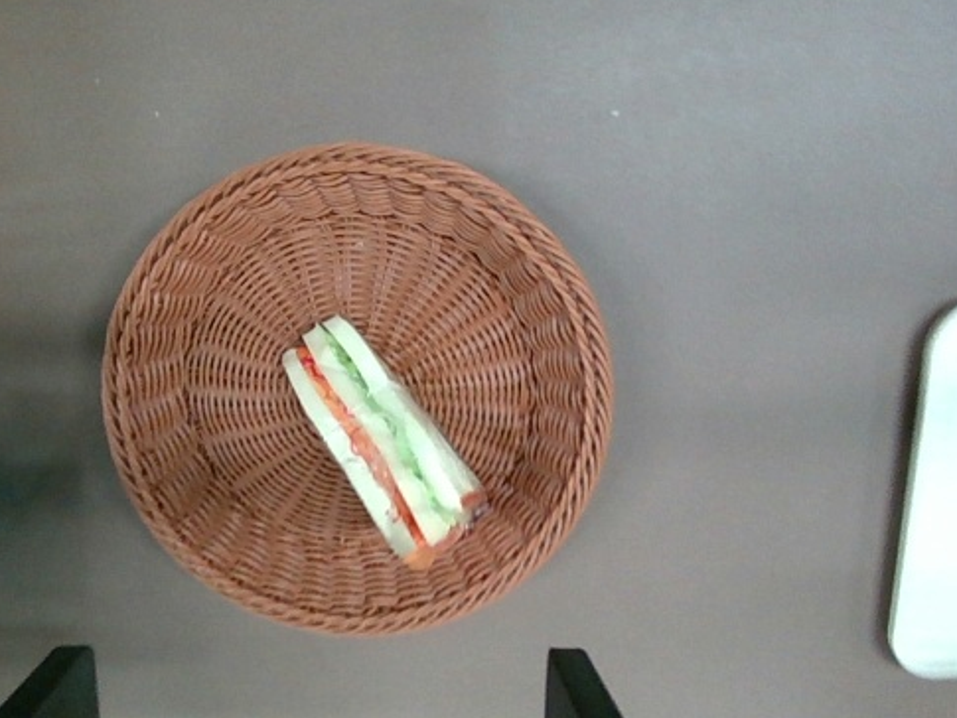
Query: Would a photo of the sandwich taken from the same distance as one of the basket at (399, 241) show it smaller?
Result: Yes
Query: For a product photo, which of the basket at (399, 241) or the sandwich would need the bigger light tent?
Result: The basket
